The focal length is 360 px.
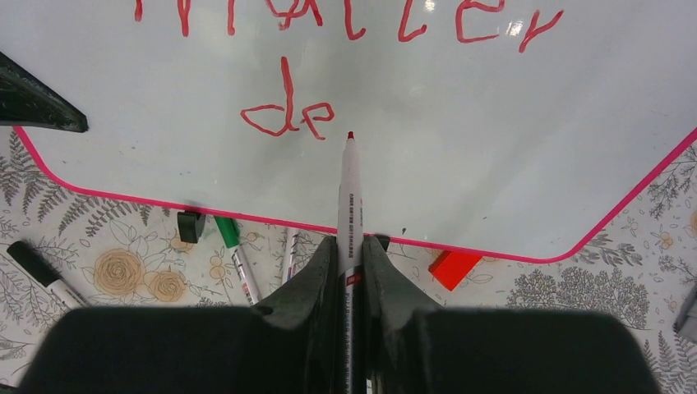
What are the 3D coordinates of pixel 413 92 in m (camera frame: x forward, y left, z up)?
(0.199, -0.034, 0.061)

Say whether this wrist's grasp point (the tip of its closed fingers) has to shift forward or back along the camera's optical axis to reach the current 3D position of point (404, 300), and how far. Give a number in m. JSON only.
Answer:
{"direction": "back", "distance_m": 0.068}

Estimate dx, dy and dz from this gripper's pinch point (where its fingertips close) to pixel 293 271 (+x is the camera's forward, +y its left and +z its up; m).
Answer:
(0.159, 0.050, -0.043)

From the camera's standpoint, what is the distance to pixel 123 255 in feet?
0.969

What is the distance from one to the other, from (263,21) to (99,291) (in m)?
0.263

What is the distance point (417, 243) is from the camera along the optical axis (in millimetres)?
294

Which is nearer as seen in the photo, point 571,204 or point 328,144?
point 328,144

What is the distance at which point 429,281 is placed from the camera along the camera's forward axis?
33.1 cm

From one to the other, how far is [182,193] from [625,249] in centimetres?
41.8

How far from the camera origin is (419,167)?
0.779 ft

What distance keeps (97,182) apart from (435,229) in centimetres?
26.0

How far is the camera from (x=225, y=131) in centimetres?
22.5

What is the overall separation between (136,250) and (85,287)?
5.1 centimetres

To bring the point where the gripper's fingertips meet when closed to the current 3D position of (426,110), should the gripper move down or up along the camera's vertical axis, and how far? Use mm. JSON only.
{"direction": "up", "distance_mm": 71}

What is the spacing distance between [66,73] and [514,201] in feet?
0.963

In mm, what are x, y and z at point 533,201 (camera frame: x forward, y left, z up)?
(253, -130, 0)

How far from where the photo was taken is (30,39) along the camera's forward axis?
0.186 m

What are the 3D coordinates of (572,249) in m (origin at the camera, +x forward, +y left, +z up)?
(0.288, -0.180, -0.039)

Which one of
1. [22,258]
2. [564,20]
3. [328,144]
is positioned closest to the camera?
[564,20]

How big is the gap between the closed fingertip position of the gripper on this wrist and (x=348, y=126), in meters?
0.094

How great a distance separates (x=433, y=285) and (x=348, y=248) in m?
0.230

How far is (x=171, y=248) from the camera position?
11.82 inches

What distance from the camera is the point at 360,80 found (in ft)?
0.642

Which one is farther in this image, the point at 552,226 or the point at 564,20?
the point at 552,226

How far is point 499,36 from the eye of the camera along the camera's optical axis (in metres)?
0.174

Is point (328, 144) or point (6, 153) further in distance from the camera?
point (6, 153)

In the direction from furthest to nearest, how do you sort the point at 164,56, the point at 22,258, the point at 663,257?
the point at 663,257 > the point at 22,258 > the point at 164,56
